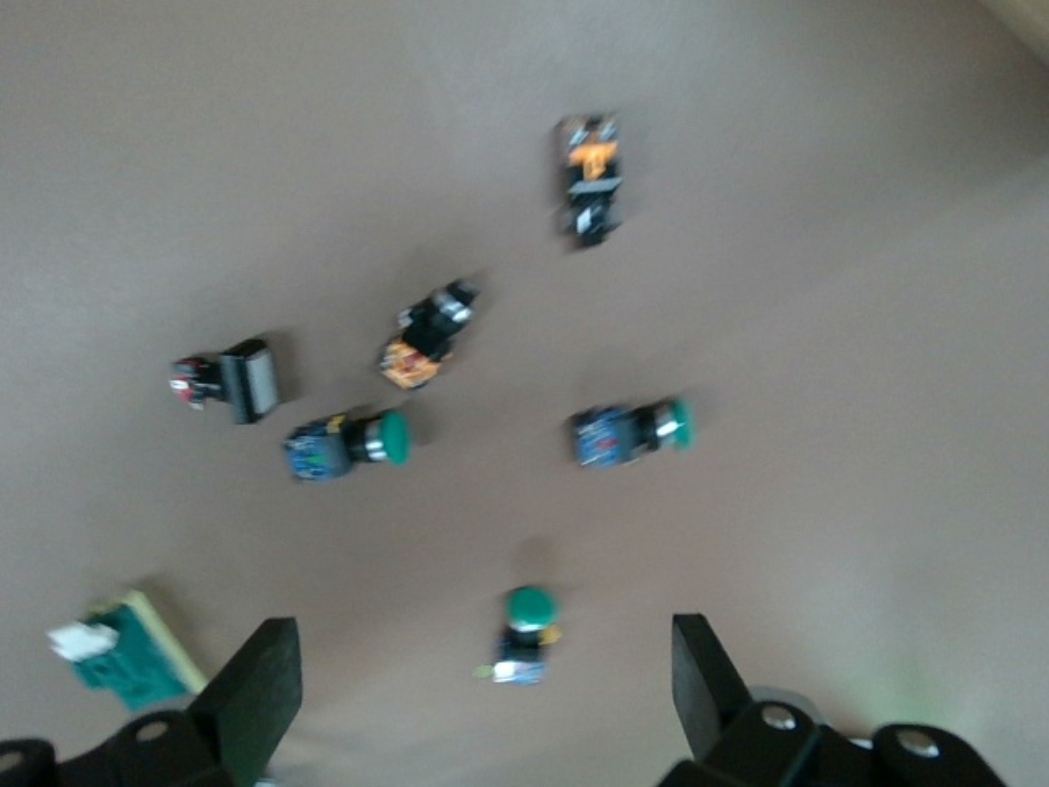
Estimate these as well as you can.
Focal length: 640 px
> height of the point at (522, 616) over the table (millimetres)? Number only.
30
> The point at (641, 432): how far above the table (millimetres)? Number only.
24
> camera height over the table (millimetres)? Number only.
421
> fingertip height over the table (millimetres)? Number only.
291
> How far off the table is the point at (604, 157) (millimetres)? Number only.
34
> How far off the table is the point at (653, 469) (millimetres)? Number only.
0
